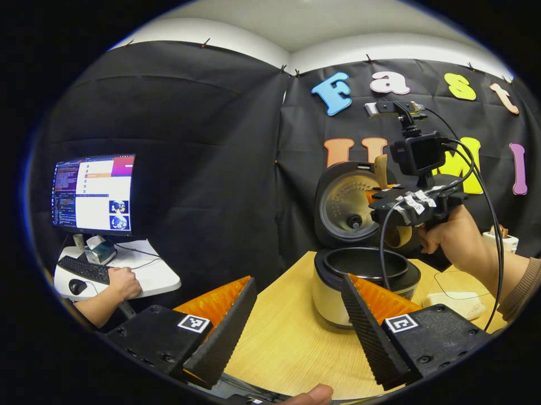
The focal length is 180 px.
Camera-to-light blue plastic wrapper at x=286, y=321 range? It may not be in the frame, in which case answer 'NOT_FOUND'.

NOT_FOUND

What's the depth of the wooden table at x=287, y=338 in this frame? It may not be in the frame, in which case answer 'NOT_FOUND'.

0.25 m

